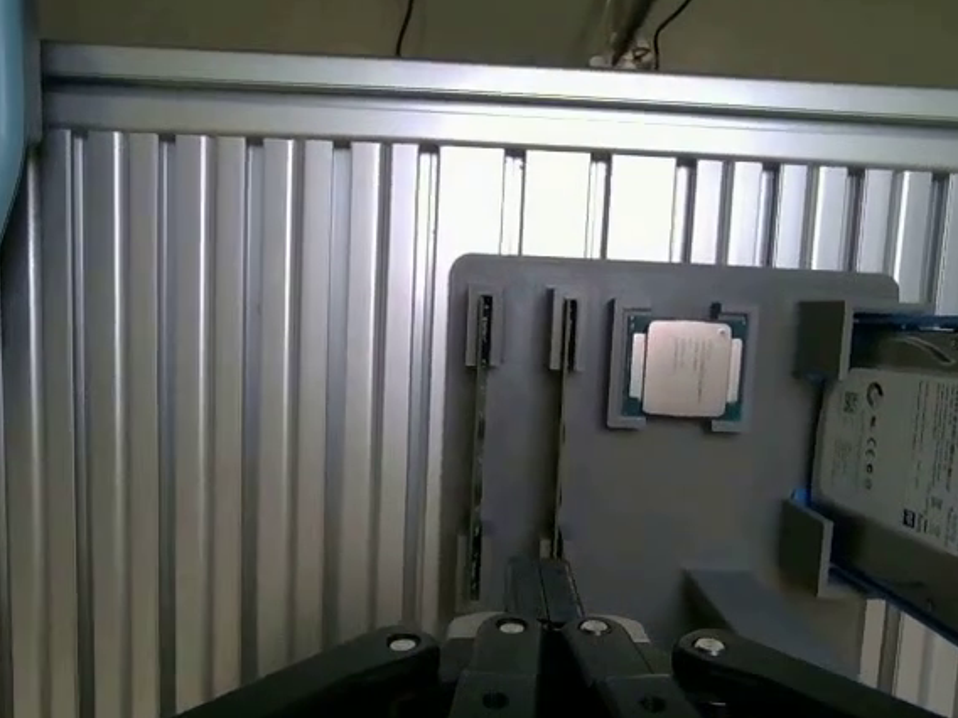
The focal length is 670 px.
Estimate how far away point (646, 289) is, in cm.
30.3
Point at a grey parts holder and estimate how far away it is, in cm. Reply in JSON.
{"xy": [663, 499], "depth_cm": 31.0}
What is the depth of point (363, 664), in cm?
9.5
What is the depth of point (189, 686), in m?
0.323
